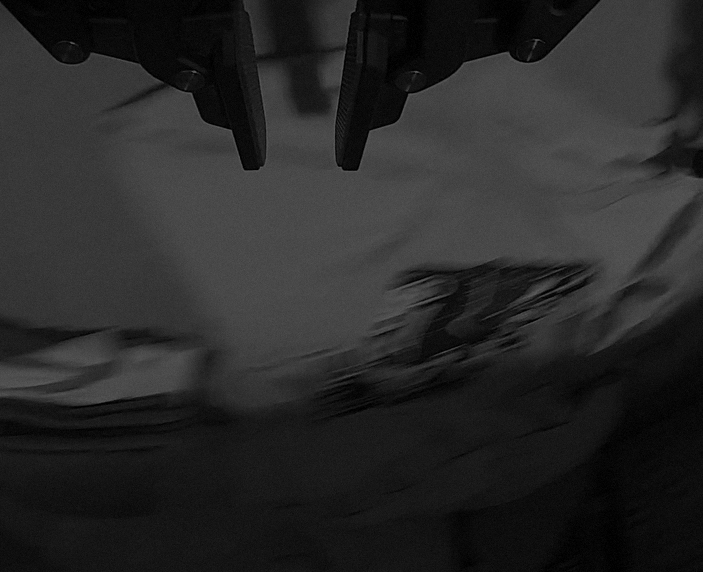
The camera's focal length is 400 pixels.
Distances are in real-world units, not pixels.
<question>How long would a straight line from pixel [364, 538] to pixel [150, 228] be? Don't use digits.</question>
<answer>ninety-five centimetres</answer>
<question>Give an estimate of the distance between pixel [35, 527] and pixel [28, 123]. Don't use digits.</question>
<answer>sixty-five centimetres</answer>
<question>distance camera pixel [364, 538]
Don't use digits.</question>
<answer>eighty-six centimetres</answer>
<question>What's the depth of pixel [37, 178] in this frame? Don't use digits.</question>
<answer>fourteen centimetres</answer>
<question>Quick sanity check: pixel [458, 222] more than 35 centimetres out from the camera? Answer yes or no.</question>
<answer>no</answer>
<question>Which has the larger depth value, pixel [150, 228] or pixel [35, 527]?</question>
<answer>pixel [35, 527]</answer>
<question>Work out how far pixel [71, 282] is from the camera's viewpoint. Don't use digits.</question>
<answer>twenty centimetres</answer>
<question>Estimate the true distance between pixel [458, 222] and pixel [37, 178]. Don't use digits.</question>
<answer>twenty-three centimetres</answer>
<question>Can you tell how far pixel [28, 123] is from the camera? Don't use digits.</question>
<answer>twelve centimetres</answer>
